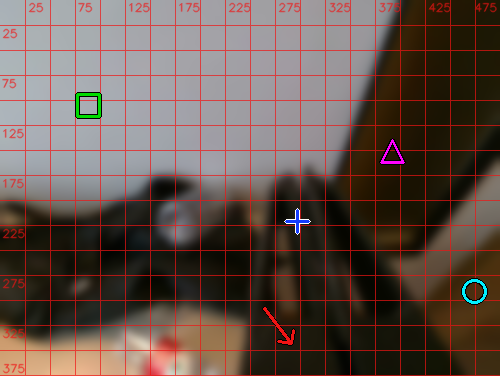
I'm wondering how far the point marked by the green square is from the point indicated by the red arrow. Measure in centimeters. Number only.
62.5

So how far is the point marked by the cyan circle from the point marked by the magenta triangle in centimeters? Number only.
121.2

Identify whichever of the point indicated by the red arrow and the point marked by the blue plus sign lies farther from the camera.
point marked by the blue plus sign

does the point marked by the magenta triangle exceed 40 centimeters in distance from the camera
Yes

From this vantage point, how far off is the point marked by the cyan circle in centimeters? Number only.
171.2

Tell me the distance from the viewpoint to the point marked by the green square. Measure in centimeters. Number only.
63.2

